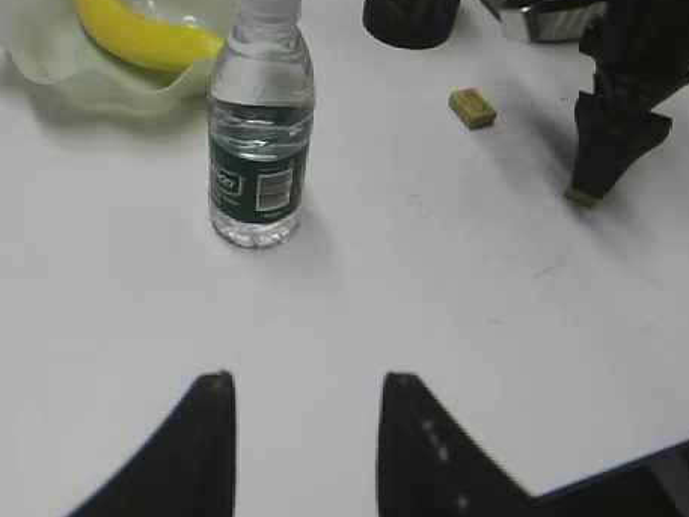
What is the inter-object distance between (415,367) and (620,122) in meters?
0.20

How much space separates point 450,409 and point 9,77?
39.0 cm

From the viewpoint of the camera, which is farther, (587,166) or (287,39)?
(587,166)

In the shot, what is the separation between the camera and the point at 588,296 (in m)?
0.47

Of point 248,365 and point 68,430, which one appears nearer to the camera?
point 68,430

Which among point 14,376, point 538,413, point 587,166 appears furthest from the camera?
point 587,166

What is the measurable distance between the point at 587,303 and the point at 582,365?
0.151ft

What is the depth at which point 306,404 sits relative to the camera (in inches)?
15.51

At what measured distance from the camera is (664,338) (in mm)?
455

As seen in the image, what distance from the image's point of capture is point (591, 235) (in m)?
0.50

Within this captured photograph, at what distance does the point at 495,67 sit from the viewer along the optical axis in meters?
0.61

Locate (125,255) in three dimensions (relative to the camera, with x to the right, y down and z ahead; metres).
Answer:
(-0.132, -0.002, 0.440)

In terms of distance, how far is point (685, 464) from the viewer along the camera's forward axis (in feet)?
3.80

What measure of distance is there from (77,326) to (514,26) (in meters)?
0.32

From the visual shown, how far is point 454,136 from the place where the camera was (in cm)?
54.9

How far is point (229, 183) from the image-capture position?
414 mm

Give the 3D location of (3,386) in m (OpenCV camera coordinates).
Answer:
(-0.175, 0.066, 0.375)

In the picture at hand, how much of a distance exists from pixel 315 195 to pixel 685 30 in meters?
0.23

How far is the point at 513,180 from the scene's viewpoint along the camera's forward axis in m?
0.53

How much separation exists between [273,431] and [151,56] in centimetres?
28.8

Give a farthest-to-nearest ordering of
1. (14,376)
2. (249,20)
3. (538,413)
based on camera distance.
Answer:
(538,413) > (14,376) > (249,20)

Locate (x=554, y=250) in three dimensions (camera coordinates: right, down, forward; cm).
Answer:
(13.4, -0.5, 48.9)

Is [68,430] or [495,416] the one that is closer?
[68,430]
